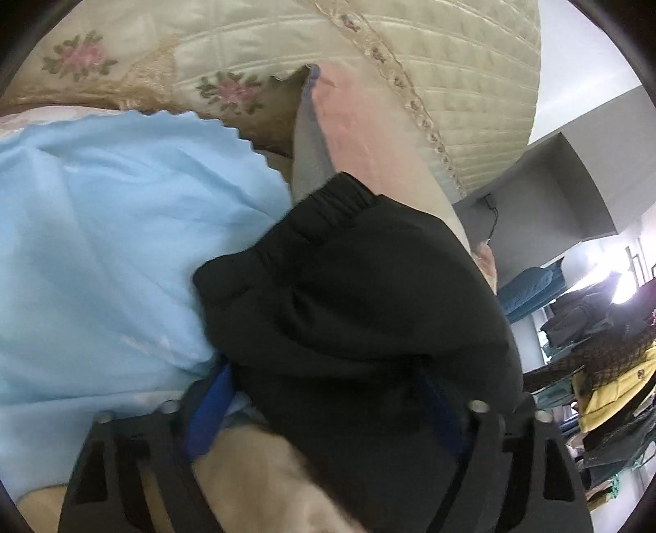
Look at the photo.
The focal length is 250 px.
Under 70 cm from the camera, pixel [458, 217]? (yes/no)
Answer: No
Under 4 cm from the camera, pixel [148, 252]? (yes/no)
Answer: No
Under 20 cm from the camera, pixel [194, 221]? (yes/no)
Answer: Yes
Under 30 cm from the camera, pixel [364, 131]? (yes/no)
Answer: Yes
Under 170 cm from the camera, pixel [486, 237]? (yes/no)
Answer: Yes
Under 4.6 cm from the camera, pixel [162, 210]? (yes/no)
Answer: No
